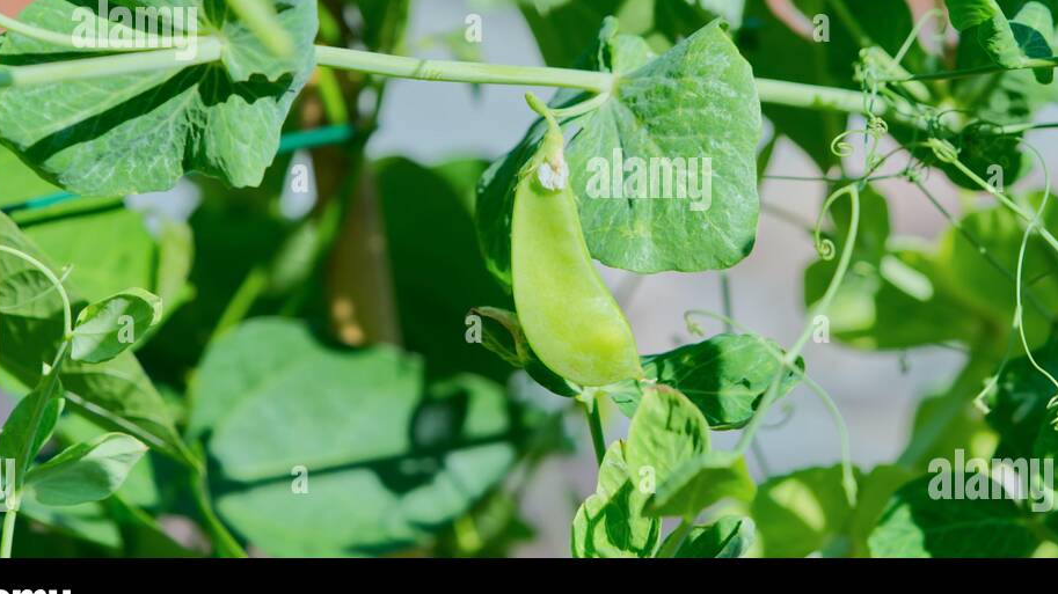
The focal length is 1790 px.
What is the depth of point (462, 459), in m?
0.46
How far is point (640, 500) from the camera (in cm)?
30.6
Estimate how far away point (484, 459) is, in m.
0.46
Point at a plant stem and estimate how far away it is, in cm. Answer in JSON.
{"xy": [462, 71], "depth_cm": 30.6}
